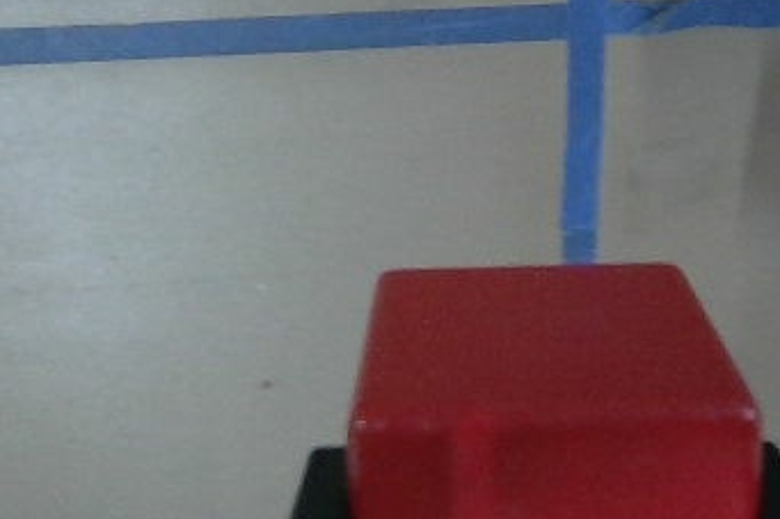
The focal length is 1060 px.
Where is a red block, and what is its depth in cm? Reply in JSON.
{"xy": [556, 437], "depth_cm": 12.2}
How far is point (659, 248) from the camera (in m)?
0.300
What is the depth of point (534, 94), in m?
0.281
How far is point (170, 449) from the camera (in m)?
0.324
